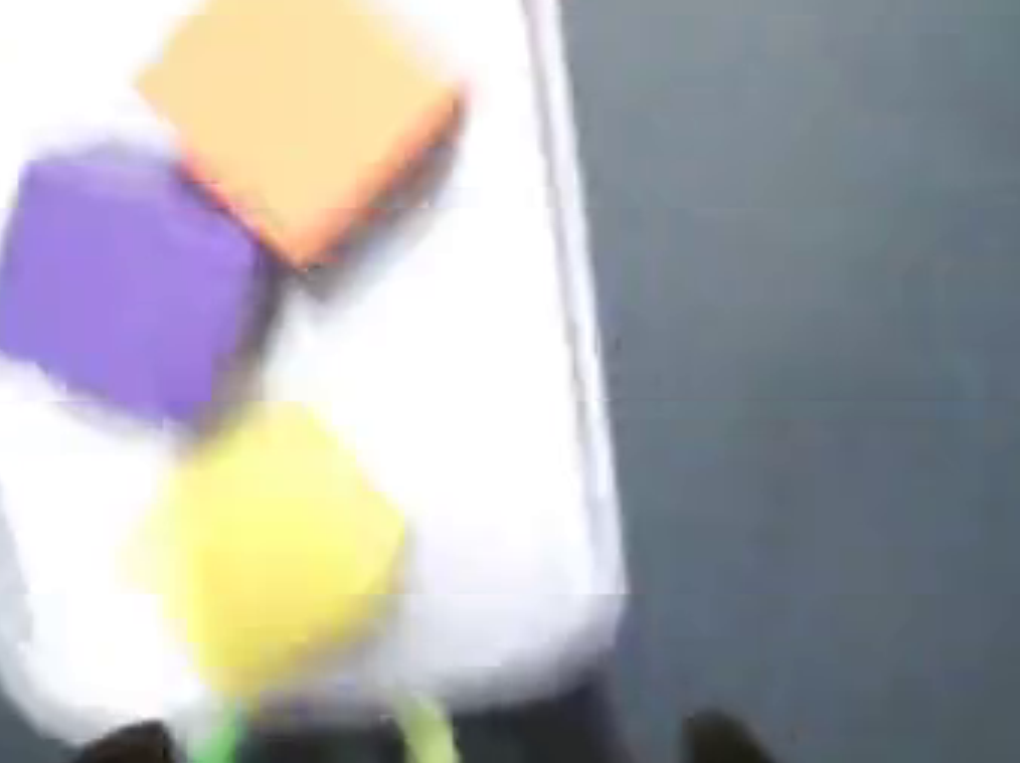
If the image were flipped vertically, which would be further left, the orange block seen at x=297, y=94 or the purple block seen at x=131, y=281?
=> The purple block
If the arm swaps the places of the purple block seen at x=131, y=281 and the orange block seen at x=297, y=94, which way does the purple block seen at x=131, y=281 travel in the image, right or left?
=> Right
